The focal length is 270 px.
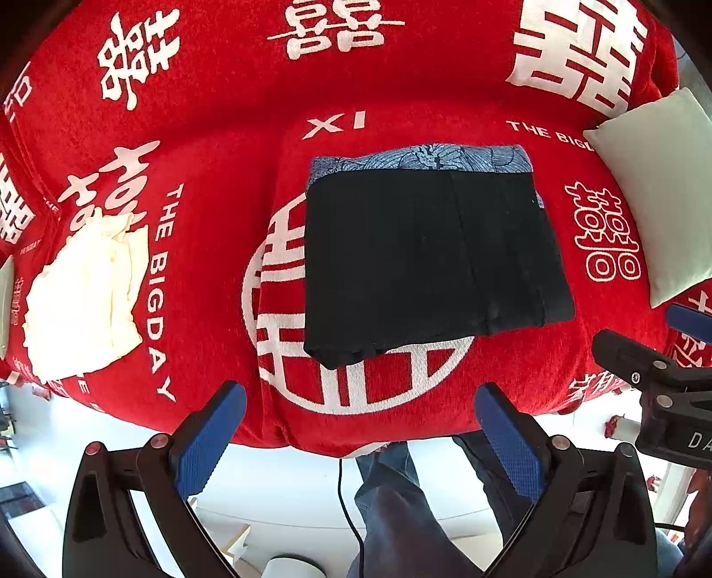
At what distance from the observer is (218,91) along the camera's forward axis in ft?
0.96

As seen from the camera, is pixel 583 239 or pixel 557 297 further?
pixel 583 239

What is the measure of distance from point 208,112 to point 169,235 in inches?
8.76

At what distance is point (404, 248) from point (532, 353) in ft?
0.66

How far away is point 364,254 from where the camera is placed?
23.4 cm

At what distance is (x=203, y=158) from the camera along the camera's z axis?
36.2 cm

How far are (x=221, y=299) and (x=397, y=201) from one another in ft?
0.79

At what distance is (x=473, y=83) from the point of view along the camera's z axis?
0.31 metres

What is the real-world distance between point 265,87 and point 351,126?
0.15 m

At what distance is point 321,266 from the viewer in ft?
0.78

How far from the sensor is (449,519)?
0.68 metres

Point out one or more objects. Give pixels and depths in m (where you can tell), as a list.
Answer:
- cream folded cloth [84, 293]
- red blanket [213, 147]: 0.368 m
- black pants [426, 258]: 0.230 m

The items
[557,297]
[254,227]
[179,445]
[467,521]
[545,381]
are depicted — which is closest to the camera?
[179,445]

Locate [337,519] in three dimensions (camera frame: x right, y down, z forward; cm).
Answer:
(-7.1, 70.7, 69.2)

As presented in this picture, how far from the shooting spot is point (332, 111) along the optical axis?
37.3cm

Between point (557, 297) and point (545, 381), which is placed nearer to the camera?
point (557, 297)

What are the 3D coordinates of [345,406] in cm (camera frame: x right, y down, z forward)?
(-1.6, 11.6, 29.4)

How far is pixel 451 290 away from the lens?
0.729 feet
